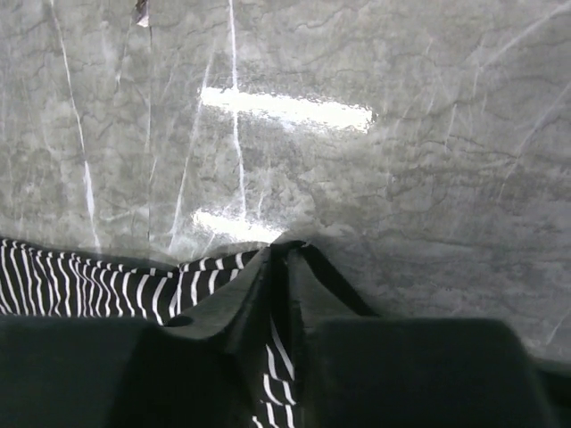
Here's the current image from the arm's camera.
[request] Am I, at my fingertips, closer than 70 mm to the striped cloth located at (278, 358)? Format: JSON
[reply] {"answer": true}
